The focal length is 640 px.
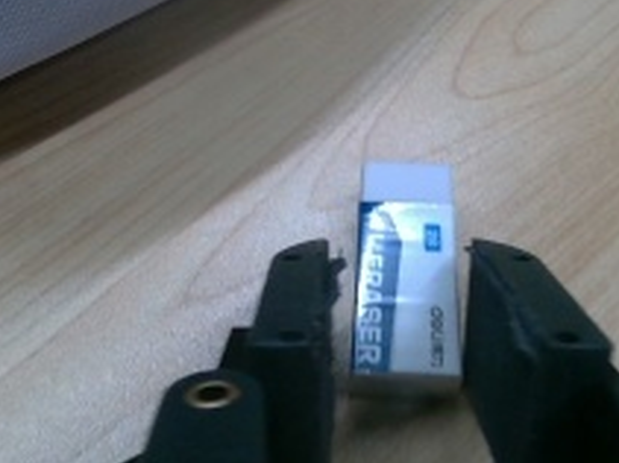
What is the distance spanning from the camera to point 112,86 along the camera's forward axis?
0.15 metres

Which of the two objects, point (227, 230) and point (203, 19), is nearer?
point (227, 230)

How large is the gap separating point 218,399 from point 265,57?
0.339 feet

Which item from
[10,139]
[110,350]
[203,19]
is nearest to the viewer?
[110,350]

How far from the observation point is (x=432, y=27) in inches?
6.24

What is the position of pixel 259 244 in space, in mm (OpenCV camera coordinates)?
(-10, 3, 125)

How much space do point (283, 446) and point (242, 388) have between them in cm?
1.0

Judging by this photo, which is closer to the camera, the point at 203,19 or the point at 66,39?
the point at 66,39

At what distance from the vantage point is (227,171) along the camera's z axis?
0.444 feet

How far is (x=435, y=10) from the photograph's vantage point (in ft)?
0.53

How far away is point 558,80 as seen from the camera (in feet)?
0.49

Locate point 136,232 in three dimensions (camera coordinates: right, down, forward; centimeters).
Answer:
(-3.4, 0.0, 12.7)

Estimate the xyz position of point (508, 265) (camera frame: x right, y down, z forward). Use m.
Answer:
(0.028, 0.005, 0.088)

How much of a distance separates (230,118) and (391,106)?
0.119 ft

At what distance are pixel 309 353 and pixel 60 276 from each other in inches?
2.73

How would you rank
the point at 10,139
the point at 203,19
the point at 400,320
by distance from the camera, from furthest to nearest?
1. the point at 203,19
2. the point at 10,139
3. the point at 400,320

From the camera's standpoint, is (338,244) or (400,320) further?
(338,244)

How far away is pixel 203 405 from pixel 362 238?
0.142ft

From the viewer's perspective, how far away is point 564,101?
0.14 metres

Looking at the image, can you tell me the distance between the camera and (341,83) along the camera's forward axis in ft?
0.49

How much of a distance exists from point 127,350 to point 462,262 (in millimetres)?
61

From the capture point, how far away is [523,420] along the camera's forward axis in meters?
0.07

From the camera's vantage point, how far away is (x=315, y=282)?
86 mm
